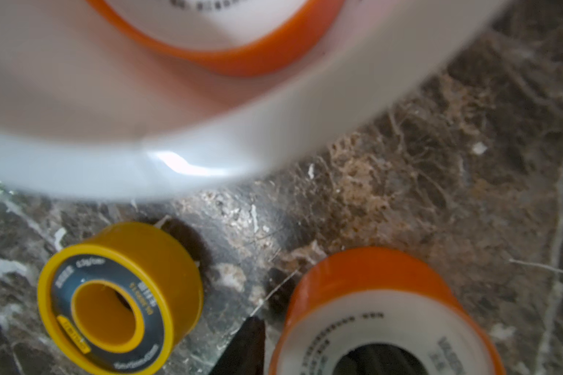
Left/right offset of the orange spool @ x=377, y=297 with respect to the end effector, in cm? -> 1.9 centimeters right
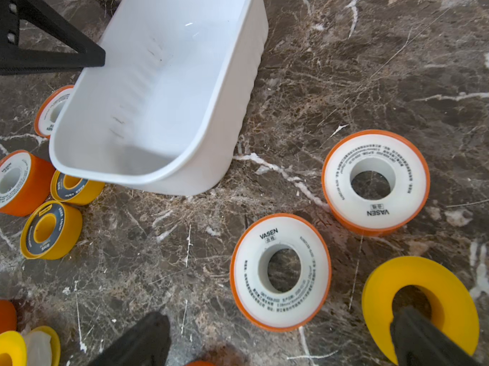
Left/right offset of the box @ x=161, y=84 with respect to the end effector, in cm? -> 14.7 centimeters left
